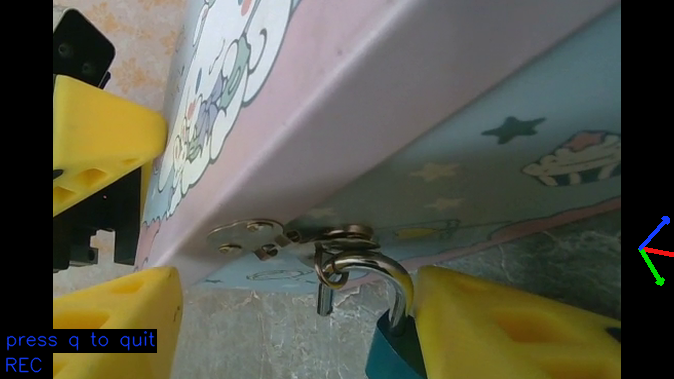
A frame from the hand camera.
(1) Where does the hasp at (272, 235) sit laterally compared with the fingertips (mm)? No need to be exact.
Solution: I'd say 5 millimeters left.
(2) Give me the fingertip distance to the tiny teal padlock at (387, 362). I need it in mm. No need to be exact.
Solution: 30 millimeters.
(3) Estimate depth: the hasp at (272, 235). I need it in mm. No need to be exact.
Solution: 83 millimeters from the camera.
